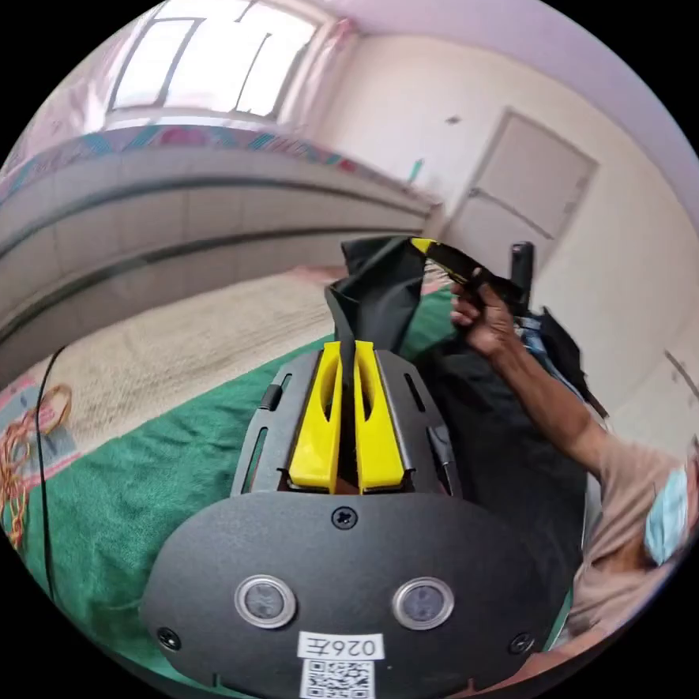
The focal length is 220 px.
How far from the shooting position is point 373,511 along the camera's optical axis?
4.8cm

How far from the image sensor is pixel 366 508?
48 millimetres

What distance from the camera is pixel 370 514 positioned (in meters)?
0.047

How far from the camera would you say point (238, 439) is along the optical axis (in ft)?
0.959

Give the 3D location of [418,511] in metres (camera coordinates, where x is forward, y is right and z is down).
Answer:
(0.047, 0.018, 0.042)

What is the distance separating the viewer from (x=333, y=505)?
0.161 ft

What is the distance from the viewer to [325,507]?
0.048 meters

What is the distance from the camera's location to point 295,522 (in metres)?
0.045

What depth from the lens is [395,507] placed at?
48 mm

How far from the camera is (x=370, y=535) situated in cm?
4.2
